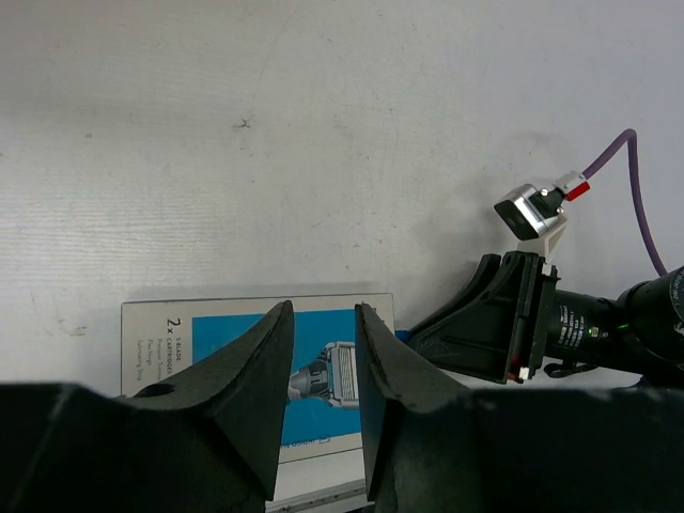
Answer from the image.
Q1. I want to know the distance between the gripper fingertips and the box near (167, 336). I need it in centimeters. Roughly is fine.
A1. 18

